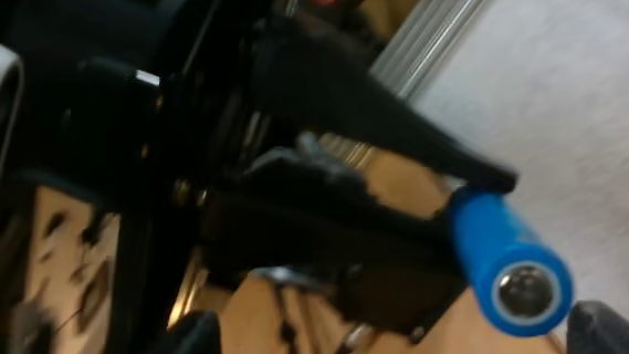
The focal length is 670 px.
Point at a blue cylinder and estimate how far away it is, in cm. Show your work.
Location: (498, 248)
Edges: (474, 289), (533, 232)
Size in pixels = √((533 − 474)² + (289 − 232)²) = 82 px
True size ≈ 1.8 cm
Depth = focal length × true size / size in pixels = 670 × 1.8 / 82 = 14.7 cm
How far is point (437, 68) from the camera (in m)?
0.66
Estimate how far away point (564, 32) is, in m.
0.53
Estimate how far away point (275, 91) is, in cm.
16.4
